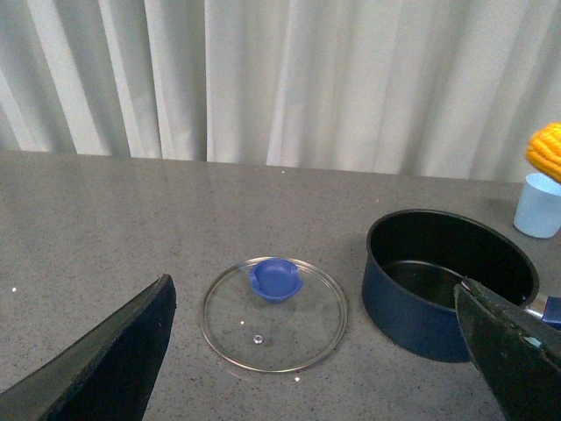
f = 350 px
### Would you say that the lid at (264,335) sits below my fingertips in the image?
Yes.

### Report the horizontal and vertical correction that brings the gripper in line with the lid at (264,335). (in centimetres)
Left by 2.5 cm, down by 23.2 cm.

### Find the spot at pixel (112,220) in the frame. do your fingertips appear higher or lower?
Lower.

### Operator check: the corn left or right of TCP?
Right.

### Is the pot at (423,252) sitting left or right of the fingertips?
Right.

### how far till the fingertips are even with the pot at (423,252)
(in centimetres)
30.4 cm.

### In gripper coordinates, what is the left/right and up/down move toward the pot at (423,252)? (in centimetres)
Right by 18.6 cm, down by 20.7 cm.

